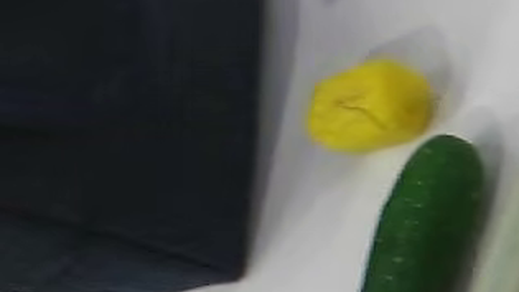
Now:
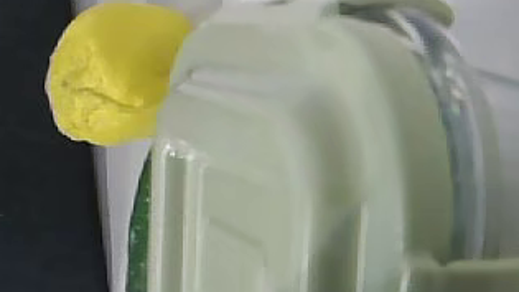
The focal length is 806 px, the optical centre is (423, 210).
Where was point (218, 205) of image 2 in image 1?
out of view
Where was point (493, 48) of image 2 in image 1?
out of view
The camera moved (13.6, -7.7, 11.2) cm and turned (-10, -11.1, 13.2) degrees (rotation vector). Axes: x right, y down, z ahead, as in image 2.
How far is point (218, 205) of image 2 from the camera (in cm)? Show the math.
In image 1: out of view, so can't triangulate
Depth ~ 14.4 cm
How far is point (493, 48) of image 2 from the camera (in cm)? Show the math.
In image 1: out of view, so can't triangulate
Depth ~ 17.8 cm
